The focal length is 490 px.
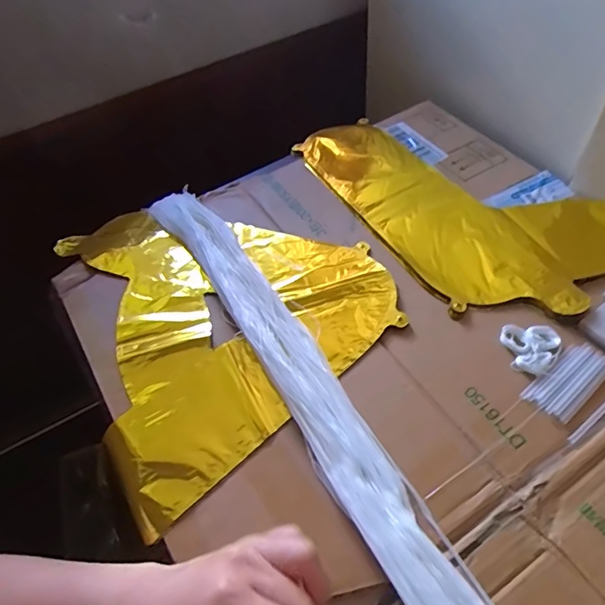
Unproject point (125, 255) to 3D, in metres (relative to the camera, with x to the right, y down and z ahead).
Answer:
(-0.211, -0.056, 0.590)

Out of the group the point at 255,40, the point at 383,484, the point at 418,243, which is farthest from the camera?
the point at 255,40

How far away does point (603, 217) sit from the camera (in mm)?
572

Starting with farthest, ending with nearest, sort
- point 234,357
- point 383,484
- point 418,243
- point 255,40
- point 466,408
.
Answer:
point 255,40
point 418,243
point 234,357
point 466,408
point 383,484

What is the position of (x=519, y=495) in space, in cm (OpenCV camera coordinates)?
(17.2, 15.3, 39.3)

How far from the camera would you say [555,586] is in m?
0.354

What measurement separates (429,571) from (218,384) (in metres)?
0.241

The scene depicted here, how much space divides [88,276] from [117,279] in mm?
44

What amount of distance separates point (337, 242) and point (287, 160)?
0.630ft

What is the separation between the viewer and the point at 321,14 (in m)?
1.016

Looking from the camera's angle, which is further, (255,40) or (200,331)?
(255,40)

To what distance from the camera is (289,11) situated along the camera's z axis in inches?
37.65

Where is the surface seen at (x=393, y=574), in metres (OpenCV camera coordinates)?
(0.065, 0.196, 0.355)

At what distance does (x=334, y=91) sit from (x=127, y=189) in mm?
500

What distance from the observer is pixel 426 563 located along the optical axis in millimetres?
358

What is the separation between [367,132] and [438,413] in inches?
17.03

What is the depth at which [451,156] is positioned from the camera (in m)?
0.662

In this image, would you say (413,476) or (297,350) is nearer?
(413,476)

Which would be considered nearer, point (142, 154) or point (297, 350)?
point (297, 350)

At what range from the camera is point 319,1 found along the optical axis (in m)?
0.984

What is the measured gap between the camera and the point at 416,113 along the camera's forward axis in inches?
28.91

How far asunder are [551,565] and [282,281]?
345 millimetres

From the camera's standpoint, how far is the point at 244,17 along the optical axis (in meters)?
0.915
